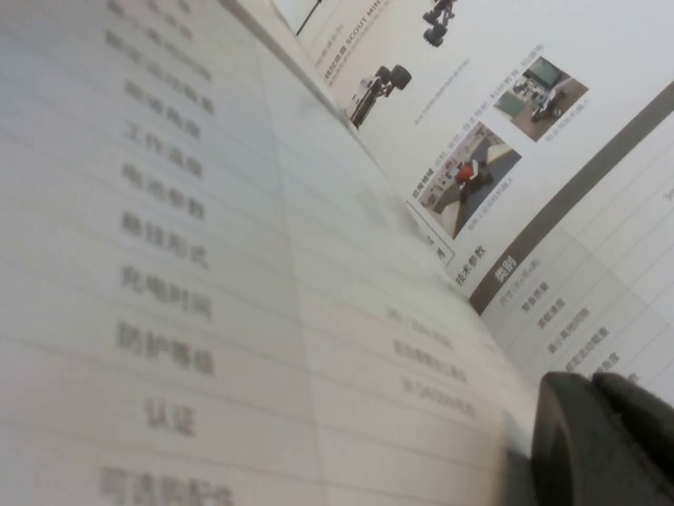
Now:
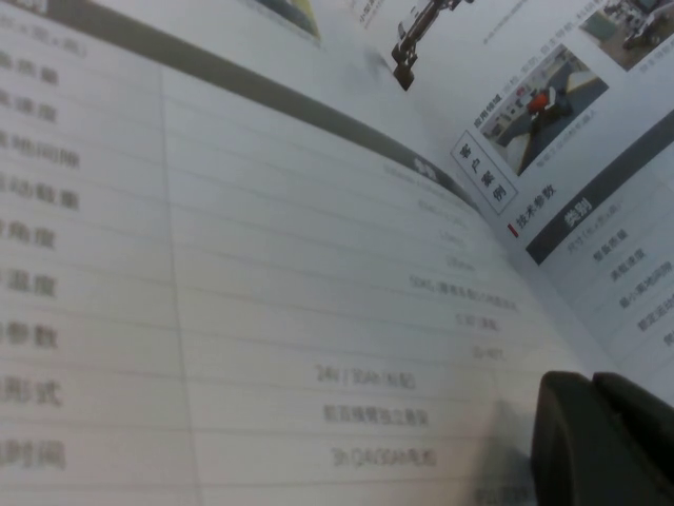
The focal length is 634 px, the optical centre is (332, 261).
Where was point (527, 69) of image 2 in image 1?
[452, 145]
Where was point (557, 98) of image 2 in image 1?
[479, 169]
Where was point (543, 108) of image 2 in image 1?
[469, 178]
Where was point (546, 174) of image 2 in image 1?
[476, 236]
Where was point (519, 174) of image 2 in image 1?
[454, 237]
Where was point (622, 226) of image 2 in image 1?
[543, 278]
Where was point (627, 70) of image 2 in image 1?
[535, 140]
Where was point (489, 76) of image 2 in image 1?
[422, 152]
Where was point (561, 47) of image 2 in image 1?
[480, 125]
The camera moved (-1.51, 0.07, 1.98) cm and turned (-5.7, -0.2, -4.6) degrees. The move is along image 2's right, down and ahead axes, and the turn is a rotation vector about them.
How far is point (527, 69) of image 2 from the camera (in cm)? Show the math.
Match in image 1: (452, 145)
Lens distortion: small
With the camera's turn undone = (452, 145) rotated by (5.7, 0.2, 4.6) degrees = (469, 89)
Shift in x = 469 − 527 = -58 px
Pixels from centre = 469 − 332 = 137 px
Depth = (focal length × move right − pixels from centre × move ahead) / shift = (634 × (-1.51) − 137 × 1.98) / (-58) = (-957.34 − 271.26) / (-58) = -1228.6 / (-58) = 21.2 cm
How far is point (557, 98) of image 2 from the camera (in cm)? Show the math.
Match in image 1: (479, 169)
Lens distortion: small
With the camera's turn undone = (479, 169) rotated by (5.7, 0.2, 4.6) degrees = (494, 116)
Shift in x = 494 − 557 = -63 px
Pixels from centre = 494 − 332 = 162 px
Depth = (focal length × move right − pixels from centre × move ahead) / shift = (634 × (-1.51) − 162 × 1.98) / (-63) = (-957.34 − 320.76) / (-63) = -1278.1 / (-63) = 20.3 cm
